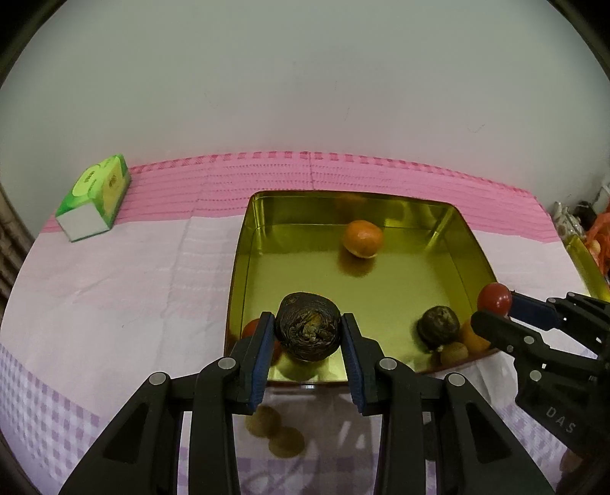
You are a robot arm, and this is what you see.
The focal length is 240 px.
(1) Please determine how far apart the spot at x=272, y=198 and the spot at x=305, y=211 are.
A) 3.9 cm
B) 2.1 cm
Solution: A
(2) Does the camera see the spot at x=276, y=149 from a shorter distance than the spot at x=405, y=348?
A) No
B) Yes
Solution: A
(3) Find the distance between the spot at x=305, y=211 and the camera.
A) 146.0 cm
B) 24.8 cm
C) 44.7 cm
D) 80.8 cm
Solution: B
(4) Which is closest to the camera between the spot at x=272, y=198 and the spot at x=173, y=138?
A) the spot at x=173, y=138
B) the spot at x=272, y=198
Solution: B
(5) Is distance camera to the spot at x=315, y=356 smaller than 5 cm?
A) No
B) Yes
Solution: A
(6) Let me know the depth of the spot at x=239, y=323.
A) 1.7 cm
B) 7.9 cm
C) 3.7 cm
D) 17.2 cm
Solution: D
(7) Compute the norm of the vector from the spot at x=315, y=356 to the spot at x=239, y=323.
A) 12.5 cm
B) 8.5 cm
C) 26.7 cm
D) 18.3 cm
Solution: B
